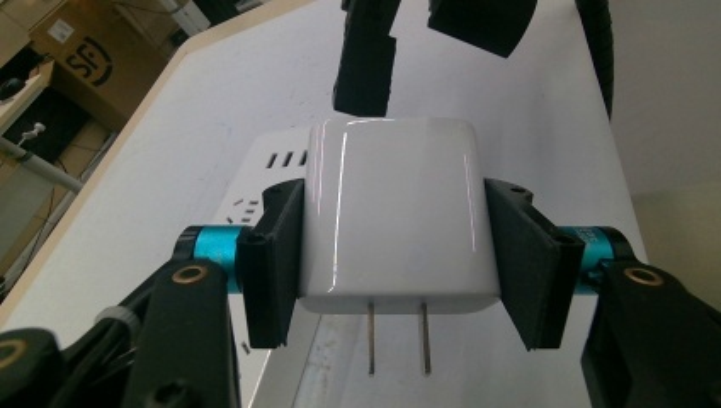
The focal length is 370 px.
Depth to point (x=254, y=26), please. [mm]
Somewhere near 504 mm.
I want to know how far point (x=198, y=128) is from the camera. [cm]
Maybe 40.0 cm.
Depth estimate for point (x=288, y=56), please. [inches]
About 15.9 in.
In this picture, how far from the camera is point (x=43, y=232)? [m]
Around 1.961 m.
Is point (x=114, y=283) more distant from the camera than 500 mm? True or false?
false
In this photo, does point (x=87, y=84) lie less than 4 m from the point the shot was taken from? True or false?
true
